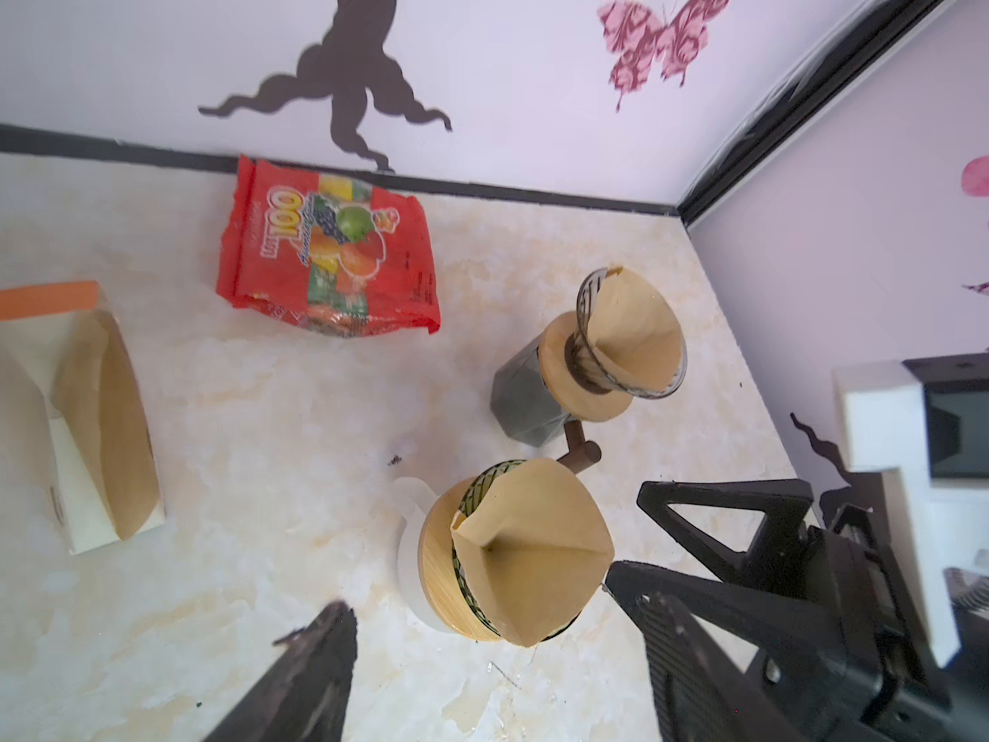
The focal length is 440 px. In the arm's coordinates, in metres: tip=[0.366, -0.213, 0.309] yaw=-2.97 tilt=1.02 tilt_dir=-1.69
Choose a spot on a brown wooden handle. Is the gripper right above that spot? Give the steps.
Brown wooden handle: pixel (581, 456)
Where the gripper would land: (332, 631)
Offset right in the picture ≈ 0.175 m
Offset up in the picture ≈ 0.122 m
Picture right, in the arm's axes = (cos(yaw), sin(yaw)) = (cos(-2.97), sin(-2.97)) = (-0.985, -0.171)
Picture up, in the arm's axes = (-sin(yaw), cos(yaw)) = (0.171, -0.985)
Move = offset right × picture right + offset up × picture up = 0.175 × (-0.985, -0.171) + 0.122 × (0.171, -0.985) = (-0.152, -0.150) m
Goal = tip + move = (0.366, -0.213) + (-0.152, -0.150) = (0.214, -0.363) m
Distance to move = √((-0.152)² + (-0.150)²) = 0.214 m
Lined up (within 0.02 m)? 0.214 ≥ 0.02, so no
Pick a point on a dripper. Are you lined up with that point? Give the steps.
Dripper: pixel (439, 558)
Where the gripper would land: (332, 631)
Offset right in the picture ≈ 0.049 m
Offset up in the picture ≈ 0.038 m
Picture right, in the arm's axes = (cos(yaw), sin(yaw)) = (cos(-2.97), sin(-2.97)) = (-0.985, -0.171)
Picture up, in the arm's axes = (-sin(yaw), cos(yaw)) = (0.171, -0.985)
Move = offset right × picture right + offset up × picture up = 0.049 × (-0.985, -0.171) + 0.038 × (0.171, -0.985) = (-0.042, -0.046) m
Goal = tip + move = (0.366, -0.213) + (-0.042, -0.046) = (0.324, -0.259) m
Distance to move = √((-0.042)² + (-0.046)²) = 0.062 m
Lined up (within 0.02 m)? 0.062 ≥ 0.02, so no
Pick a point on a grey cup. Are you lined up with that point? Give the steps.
Grey cup: pixel (519, 404)
Where the gripper would land: (332, 631)
Offset right in the picture ≈ 0.137 m
Offset up in the picture ≈ 0.175 m
Picture right, in the arm's axes = (cos(yaw), sin(yaw)) = (cos(-2.97), sin(-2.97)) = (-0.985, -0.171)
Picture up, in the arm's axes = (-sin(yaw), cos(yaw)) = (0.171, -0.985)
Move = offset right × picture right + offset up × picture up = 0.137 × (-0.985, -0.171) + 0.175 × (0.171, -0.985) = (-0.105, -0.196) m
Goal = tip + move = (0.366, -0.213) + (-0.105, -0.196) = (0.261, -0.409) m
Distance to move = √((-0.105)² + (-0.196)²) = 0.222 m
Lined up (within 0.02 m)? 0.222 ≥ 0.02, so no
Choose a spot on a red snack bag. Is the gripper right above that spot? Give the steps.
Red snack bag: pixel (330, 252)
Where the gripper would land: (332, 631)
Offset right in the picture ≈ -0.051 m
Offset up in the picture ≈ 0.277 m
Picture right, in the arm's axes = (cos(yaw), sin(yaw)) = (cos(-2.97), sin(-2.97)) = (-0.985, -0.171)
Picture up, in the arm's axes = (-sin(yaw), cos(yaw)) = (0.171, -0.985)
Move = offset right × picture right + offset up × picture up = -0.051 × (-0.985, -0.171) + 0.277 × (0.171, -0.985) = (0.098, -0.264) m
Goal = tip + move = (0.366, -0.213) + (0.098, -0.264) = (0.464, -0.477) m
Distance to move = √(0.098² + (-0.264)²) = 0.282 m
Lined up (within 0.02 m)? 0.282 ≥ 0.02, so no
